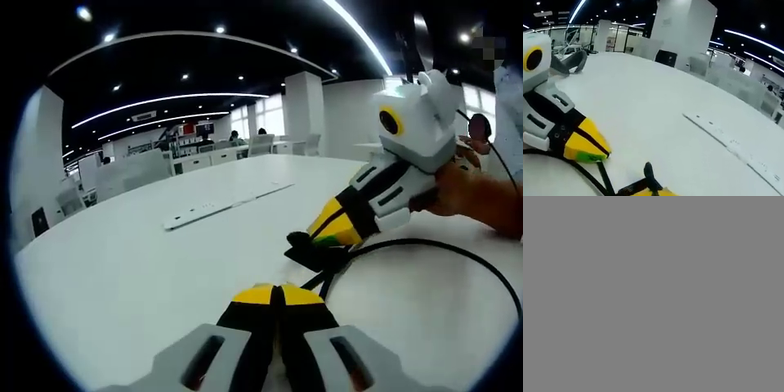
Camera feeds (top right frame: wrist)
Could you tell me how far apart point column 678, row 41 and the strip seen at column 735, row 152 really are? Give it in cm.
About 270.0 cm.
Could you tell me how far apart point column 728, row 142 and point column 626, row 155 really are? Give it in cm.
About 20.0 cm.
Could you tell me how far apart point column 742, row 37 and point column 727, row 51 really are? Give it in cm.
About 112.2 cm.
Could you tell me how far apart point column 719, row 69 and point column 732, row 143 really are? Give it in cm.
About 80.9 cm.
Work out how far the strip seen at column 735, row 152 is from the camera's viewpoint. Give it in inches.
I'd estimate 8.0 in.
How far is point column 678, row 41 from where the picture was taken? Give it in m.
The depth is 2.561 m.
